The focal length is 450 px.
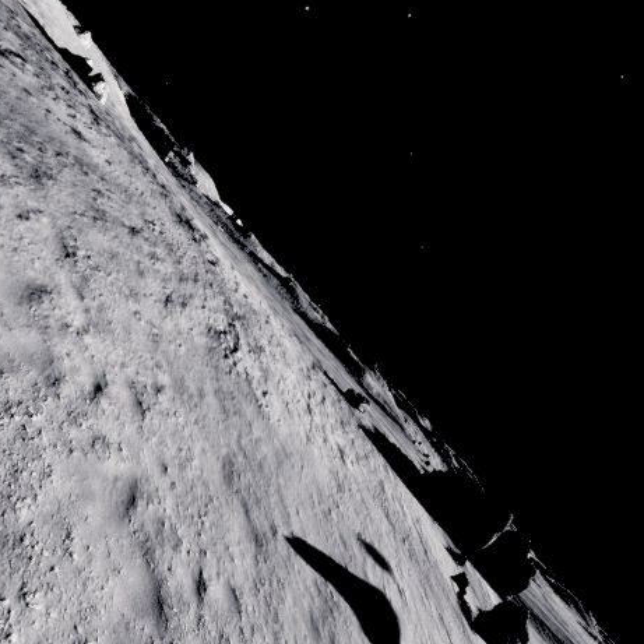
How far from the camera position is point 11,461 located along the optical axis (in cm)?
556

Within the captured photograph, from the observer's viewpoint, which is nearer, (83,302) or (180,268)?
(83,302)

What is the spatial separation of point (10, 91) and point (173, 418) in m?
11.2

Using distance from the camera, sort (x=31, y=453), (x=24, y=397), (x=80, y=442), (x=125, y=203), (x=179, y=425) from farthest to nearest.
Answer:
(x=125, y=203), (x=179, y=425), (x=80, y=442), (x=24, y=397), (x=31, y=453)

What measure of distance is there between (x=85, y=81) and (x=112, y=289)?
45404 mm

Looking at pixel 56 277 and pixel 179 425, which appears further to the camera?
pixel 179 425

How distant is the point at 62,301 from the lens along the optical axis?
29.4 feet

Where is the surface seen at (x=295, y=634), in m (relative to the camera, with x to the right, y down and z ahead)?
(-0.57, 6.64, 8.84)

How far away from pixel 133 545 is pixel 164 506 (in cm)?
126

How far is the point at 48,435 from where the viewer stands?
20.9 ft

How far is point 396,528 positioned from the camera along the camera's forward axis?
2415cm

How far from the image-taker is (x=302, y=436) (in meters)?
18.5

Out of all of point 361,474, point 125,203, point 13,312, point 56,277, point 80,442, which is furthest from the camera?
point 361,474

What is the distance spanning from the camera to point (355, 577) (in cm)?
1402

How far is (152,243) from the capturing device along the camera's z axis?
1626 cm

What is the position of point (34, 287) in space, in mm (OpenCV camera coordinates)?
(-5395, -612, 8412)

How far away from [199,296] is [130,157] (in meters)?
11.1

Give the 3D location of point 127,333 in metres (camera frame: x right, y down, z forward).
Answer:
(-4.67, 0.32, 10.68)

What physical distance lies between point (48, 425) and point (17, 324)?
1.95 m

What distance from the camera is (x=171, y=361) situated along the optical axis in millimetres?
11935

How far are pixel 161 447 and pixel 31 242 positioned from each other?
4.97 m

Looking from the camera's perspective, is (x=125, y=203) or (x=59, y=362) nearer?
(x=59, y=362)

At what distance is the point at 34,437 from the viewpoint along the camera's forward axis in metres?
6.12
